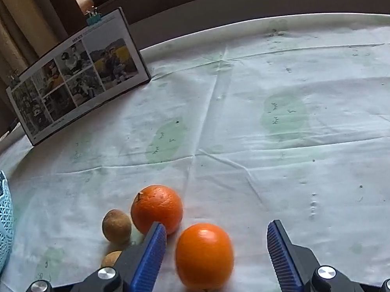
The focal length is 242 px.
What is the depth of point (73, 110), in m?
0.379
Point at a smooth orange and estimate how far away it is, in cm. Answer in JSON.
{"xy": [205, 255], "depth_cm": 12.0}
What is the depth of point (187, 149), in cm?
22.9
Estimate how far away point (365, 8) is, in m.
0.487
